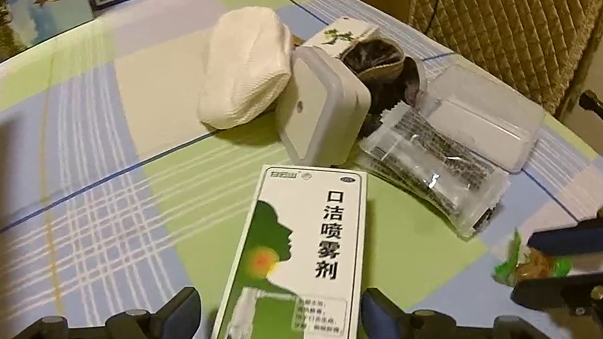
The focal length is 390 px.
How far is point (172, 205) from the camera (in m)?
0.23
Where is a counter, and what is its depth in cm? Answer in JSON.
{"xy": [85, 194], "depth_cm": 23.7}
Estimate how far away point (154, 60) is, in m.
0.35
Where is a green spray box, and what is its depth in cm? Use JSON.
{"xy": [292, 281], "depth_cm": 14.5}
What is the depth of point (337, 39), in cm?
29.9
